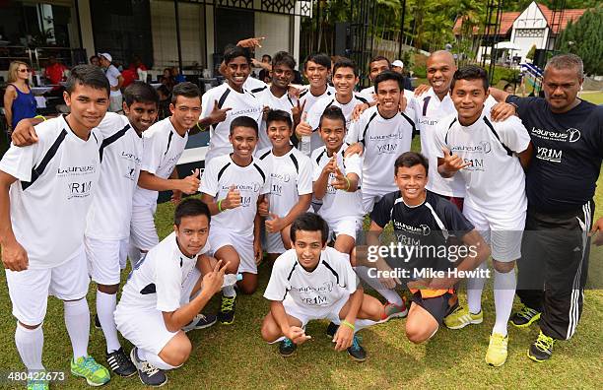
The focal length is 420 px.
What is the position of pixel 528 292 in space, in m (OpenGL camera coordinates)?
(1.93, -0.83, -3.61)

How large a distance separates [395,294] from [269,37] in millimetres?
15178

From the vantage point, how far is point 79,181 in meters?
2.52

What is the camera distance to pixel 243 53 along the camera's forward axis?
163 inches

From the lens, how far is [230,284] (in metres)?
3.44

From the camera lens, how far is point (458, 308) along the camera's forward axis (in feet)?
11.6

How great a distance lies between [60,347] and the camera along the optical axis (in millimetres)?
3123

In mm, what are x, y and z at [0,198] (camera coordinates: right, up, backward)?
(-1572, -18, -2215)

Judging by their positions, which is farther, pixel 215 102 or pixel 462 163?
pixel 215 102

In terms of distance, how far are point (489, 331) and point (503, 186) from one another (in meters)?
1.22

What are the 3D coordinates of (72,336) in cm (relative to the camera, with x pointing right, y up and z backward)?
(-150, -93, -278)

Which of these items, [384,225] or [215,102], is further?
[215,102]

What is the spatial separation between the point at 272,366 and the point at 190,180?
1.48 m

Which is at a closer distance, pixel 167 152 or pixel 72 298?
pixel 72 298

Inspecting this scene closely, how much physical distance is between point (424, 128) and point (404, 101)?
0.34m

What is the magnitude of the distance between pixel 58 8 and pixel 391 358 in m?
13.1

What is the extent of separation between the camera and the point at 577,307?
3.08 meters

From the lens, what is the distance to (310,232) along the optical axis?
8.90ft

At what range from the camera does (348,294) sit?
9.95 ft

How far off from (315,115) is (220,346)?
2464 mm

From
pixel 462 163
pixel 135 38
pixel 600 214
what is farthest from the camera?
pixel 135 38

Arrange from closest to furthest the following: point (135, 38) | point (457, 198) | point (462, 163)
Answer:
point (462, 163) → point (457, 198) → point (135, 38)

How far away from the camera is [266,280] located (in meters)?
4.19
